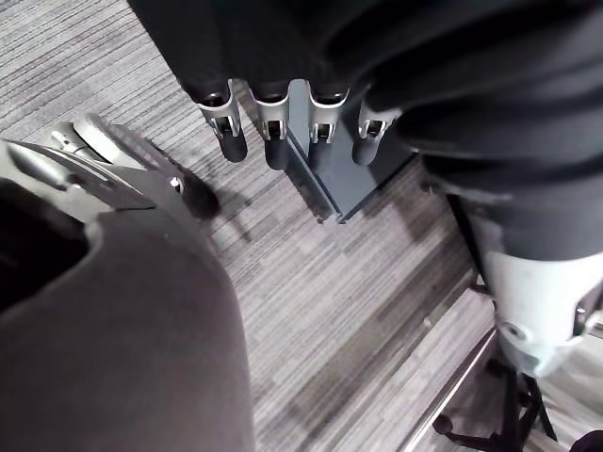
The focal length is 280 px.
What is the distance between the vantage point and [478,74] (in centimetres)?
5.1

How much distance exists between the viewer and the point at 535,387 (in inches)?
44.59

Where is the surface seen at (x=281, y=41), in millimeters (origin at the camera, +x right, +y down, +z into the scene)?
(-7, -46, 69)

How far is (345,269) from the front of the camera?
2.441ft

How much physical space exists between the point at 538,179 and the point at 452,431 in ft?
3.976

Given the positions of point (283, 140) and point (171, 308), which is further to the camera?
point (283, 140)

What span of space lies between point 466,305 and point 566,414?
2.375 feet

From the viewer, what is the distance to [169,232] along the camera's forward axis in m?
0.161

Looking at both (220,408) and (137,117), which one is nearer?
(220,408)

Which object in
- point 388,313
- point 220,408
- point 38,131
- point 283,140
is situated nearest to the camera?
point 220,408

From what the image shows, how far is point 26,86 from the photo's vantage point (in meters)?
0.450

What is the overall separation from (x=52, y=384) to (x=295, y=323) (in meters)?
0.663

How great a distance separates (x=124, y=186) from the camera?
0.607 feet

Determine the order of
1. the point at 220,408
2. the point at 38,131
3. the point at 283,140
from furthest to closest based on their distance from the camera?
the point at 38,131
the point at 283,140
the point at 220,408

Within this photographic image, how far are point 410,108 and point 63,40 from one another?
2.121 ft

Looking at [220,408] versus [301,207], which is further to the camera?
[301,207]

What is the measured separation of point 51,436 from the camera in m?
0.060

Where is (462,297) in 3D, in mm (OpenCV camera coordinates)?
(506, 208, 953)

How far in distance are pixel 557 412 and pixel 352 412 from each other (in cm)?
102.4

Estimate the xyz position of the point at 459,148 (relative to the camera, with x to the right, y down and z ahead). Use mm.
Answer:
(33, -19, 64)

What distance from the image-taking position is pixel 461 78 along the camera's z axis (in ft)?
0.173

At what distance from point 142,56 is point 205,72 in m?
0.571

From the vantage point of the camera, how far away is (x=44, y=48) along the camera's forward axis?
453 mm
